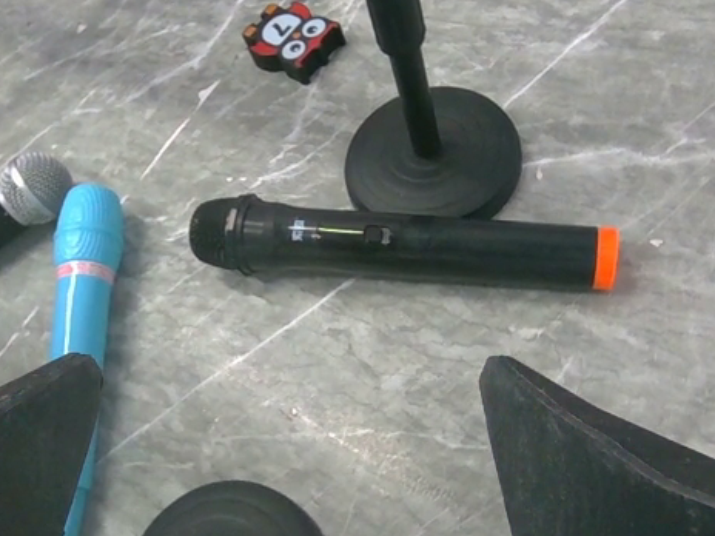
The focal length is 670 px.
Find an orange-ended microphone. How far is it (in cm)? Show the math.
Pixel: (256, 236)
Opposite edges: (190, 229), (617, 267)
Size in pixels = sqrt((617 - 190)^2 + (267 - 229)^2) = 429 px
Actual size ≈ 23.8 cm
Depth = focal length * actual size / size in pixels = 670 * 23.8 / 429 = 37.2 cm
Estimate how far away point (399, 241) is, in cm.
37.0
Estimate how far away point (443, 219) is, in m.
0.371
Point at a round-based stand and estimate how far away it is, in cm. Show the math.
Pixel: (459, 182)
Opposite edges: (350, 144), (520, 157)
Size in pixels = sqrt((520 - 350)^2 + (157 - 144)^2) = 170 px
Actual size ≈ 10.7 cm
Depth = focal length * actual size / size in pixels = 670 * 10.7 / 170 = 42.2 cm
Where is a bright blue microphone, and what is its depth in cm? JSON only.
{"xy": [88, 234], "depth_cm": 43.5}
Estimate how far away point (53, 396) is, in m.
0.126
